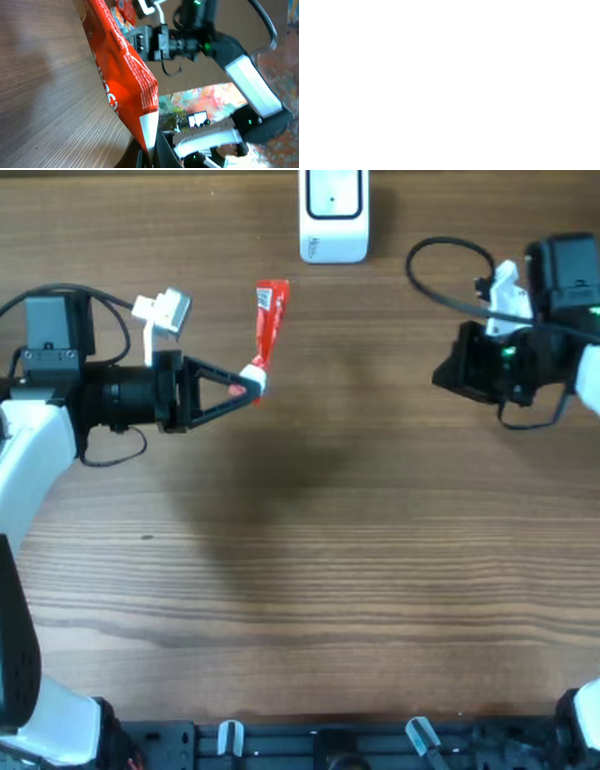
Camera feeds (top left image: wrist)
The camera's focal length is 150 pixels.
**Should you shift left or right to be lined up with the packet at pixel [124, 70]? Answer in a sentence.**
The lateral correction needed for the packet at pixel [124, 70] is to the left.

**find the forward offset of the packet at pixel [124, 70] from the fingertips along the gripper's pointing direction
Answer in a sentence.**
Measured along the approach axis, the fingertips are short of the packet at pixel [124, 70] by 7 millimetres.

